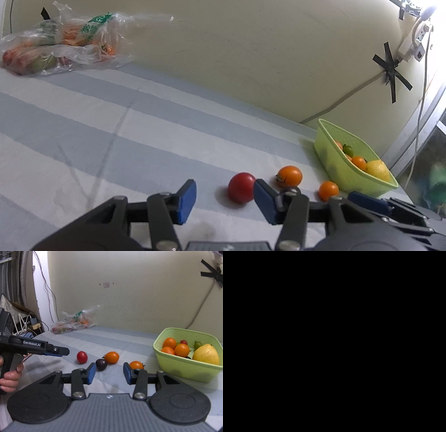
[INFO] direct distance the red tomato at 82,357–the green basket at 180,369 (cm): 22.6
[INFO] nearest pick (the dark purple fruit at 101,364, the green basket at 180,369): green basket
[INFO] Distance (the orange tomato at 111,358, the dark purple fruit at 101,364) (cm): 3.1
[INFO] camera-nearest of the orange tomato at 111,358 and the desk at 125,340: orange tomato
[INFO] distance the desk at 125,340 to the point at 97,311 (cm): 26.9
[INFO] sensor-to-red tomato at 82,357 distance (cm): 25.7
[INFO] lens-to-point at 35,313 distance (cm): 74.4
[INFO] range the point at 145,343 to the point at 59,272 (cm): 75.9
